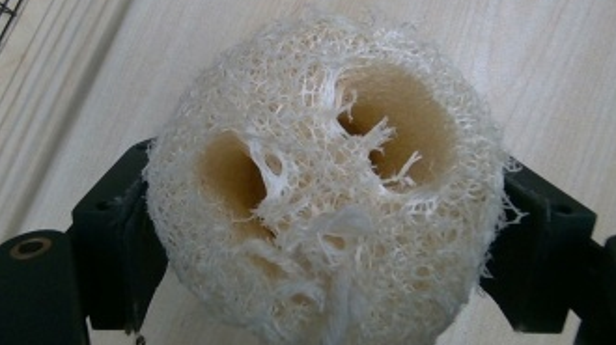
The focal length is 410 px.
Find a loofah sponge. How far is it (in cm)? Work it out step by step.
Position in the image: (322, 174)
Edges: (245, 328), (419, 43)
Size in the image = √((419 − 245)² + (328 − 43)²) = 334 px
True size ≈ 5.7 cm
Distance from the camera = focal length × true size ÷ size in the image = 410 × 5.7 ÷ 334 = 7.0 cm
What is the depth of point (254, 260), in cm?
6.4
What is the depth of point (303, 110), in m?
0.068
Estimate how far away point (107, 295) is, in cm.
7.2
